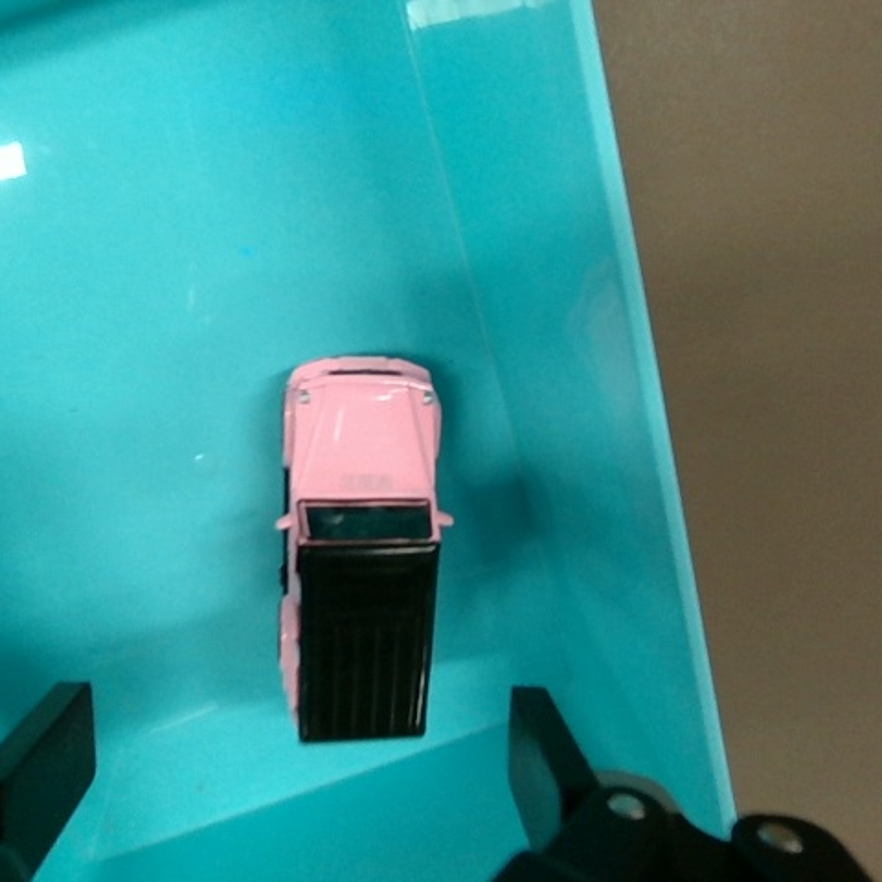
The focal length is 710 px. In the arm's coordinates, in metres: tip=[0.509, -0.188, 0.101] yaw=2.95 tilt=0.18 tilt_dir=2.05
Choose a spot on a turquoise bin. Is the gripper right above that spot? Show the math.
Turquoise bin: pixel (67, 230)
Spot straight below the gripper: (296, 594)
Gap right in the picture ≈ -0.067 m
Gap up in the picture ≈ 0.109 m
Picture right, in the arm's axes = (cos(yaw), sin(yaw)) = (cos(2.95), sin(2.95)) = (-0.982, 0.190)
Picture up, in the arm's axes = (-sin(yaw), cos(yaw)) = (-0.190, -0.982)
Move = gap right × picture right + gap up × picture up = -0.067 × (-0.982, 0.190) + 0.109 × (-0.190, -0.982) = (0.045, -0.120) m
Goal = tip + move = (0.509, -0.188) + (0.045, -0.120) = (0.554, -0.308) m
Distance to move = √(0.045² + (-0.120)²) = 0.128 m
Lined up (within 0.02 m)? 0.128 ≥ 0.02, so no
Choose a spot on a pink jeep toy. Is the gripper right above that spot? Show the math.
Pink jeep toy: pixel (361, 522)
Spot straight below the gripper: (296, 594)
Gap right in the picture ≈ 0.022 m
Gap up in the picture ≈ 0.019 m
Picture right, in the arm's axes = (cos(yaw), sin(yaw)) = (cos(2.95), sin(2.95)) = (-0.982, 0.190)
Picture up, in the arm's axes = (-sin(yaw), cos(yaw)) = (-0.190, -0.982)
Move = gap right × picture right + gap up × picture up = 0.022 × (-0.982, 0.190) + 0.019 × (-0.190, -0.982) = (-0.025, -0.014) m
Goal = tip + move = (0.509, -0.188) + (-0.025, -0.014) = (0.484, -0.202) m
Distance to move = √((-0.025)² + (-0.014)²) = 0.029 m
Lined up (within 0.02 m)? 0.029 ≥ 0.02, so no
